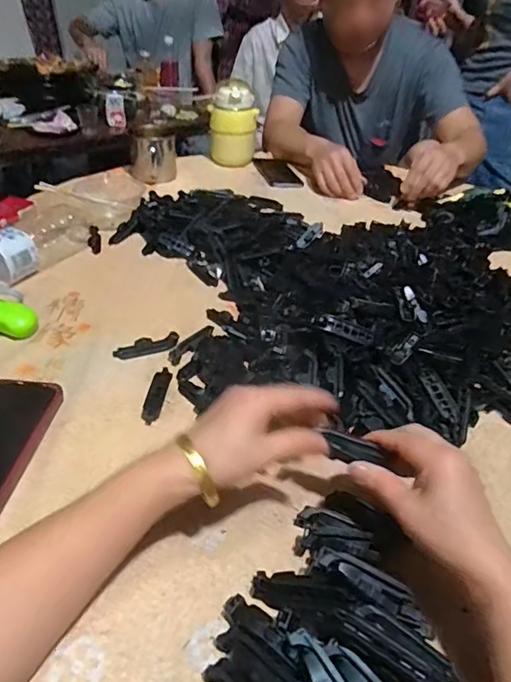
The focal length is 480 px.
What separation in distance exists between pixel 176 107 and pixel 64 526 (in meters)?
1.522

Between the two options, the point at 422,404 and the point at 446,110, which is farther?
the point at 446,110

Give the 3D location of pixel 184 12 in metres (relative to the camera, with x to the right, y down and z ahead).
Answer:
(-0.264, -1.225, 1.806)

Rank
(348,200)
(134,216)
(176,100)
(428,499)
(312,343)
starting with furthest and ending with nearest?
(176,100) > (348,200) > (134,216) > (312,343) > (428,499)

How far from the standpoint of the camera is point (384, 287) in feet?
1.888

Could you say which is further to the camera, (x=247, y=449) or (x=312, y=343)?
(x=312, y=343)

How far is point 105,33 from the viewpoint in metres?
1.869

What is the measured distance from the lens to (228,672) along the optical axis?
30.5 cm

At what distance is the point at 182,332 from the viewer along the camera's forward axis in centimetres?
57.7

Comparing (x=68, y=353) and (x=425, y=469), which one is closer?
(x=425, y=469)

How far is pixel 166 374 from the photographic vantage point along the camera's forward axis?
0.521 metres

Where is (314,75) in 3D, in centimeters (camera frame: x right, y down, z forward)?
(13.9, -62.6, 114.1)

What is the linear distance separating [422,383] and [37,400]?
1.248ft

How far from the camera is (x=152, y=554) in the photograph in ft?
1.231

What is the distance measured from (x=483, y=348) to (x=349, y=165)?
48.2cm

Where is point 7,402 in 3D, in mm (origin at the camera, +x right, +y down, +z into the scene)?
(-236, 59, 462)

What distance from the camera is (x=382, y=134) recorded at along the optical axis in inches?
46.20

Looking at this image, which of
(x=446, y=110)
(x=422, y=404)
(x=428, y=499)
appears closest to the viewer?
(x=428, y=499)

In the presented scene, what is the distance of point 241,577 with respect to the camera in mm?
367

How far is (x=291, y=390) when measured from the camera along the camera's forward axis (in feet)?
1.181

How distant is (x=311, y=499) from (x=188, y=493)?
139 millimetres

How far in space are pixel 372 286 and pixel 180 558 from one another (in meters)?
0.361

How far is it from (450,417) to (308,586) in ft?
0.725
